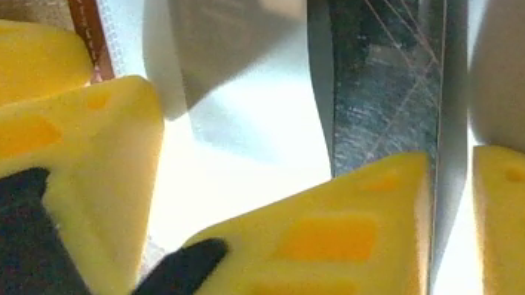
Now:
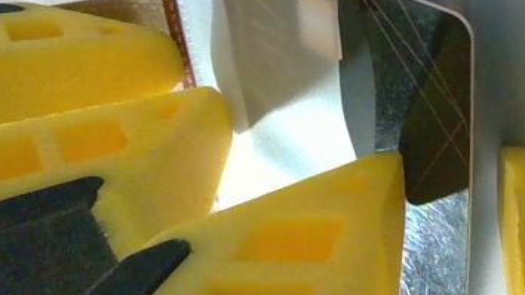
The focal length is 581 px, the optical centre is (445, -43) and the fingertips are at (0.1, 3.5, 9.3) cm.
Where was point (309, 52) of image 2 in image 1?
[270, 15]
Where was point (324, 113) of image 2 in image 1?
[285, 78]
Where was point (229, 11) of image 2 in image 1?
out of view
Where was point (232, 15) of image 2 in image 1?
out of view
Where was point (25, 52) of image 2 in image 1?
out of view
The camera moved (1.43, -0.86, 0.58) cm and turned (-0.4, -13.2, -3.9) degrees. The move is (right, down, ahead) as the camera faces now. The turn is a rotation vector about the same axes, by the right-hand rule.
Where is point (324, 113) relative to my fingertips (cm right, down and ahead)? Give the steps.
Same point in image 1: (285, 78)
Lens distortion: small
With the camera's turn undone = (285, 78) rotated by (0.4, 13.2, 3.9) degrees = (415, 63)
Disparity in x = 415 − 324 = 91 px
Pixels from centre = 415 − 445 = -30 px
Depth = (focal length × move right − pixels from centre × move ahead) / disparity = (581 × 1.43 − (-30) × 0.58) / 91 = (830.83 − (-17.4)) / 91 = 848.23 / 91 = 9.3 cm
Right of the camera = (x − centre x) × depth / focal length = (324 − 445) × 9.3 / 581 = -1.9 cm
Down from the camera = (y − centre y) × depth / focal length = (113 − (-43)) × 9.3 / 581 = 2.5 cm
From the fingertips = (right, down, depth) − fingertips = (-1.9, 2.5, 9.3) − (0.1, 3.5, 9.3) = (-2.0, -1.0, 0.0) cm
Would the fingertips close on that exact spot? maybe
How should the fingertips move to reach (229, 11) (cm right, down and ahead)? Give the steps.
Same point in image 1: out of view, so can't triangulate
Depth ≈ 11.4 cm
Right of the camera = (x − centre x) × depth / focal length = (229 − 445) × 11.4 / 581 = -4.2 cm
Down from the camera = (y − centre y) × depth / focal length = (11 − (-43)) × 11.4 / 581 = 1.1 cm
From the fingertips = (right, down, depth) − fingertips = (-4.2, 1.1, 11.4) − (0.1, 3.5, 9.3) = (-4.3, -2.4, 2.1) cm
Would the fingertips close on that exact spot? no
